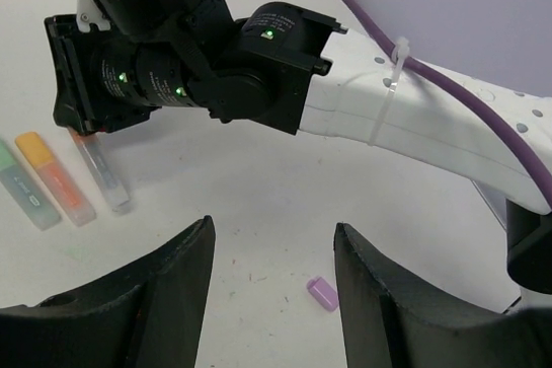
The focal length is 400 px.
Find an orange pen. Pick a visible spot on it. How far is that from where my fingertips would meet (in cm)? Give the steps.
Where the fingertips would meet: at (274, 230), depth: about 14.9 cm
Orange pen: at (41, 157), depth: about 42.3 cm
Forward = object depth - fingertip depth = 42.3 - 14.9 = 27.4 cm
Right of the fingertips: about -26.3 cm
Down from the fingertips: about -4.5 cm
Total distance = sqrt(forward^2 + right^2 + down^2) = sqrt(27.4^2 + (-26.3)^2 + (-4.5)^2) = 38.2 cm
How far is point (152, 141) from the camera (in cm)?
50.8
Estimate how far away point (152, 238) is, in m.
0.450
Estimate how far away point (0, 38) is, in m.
0.486
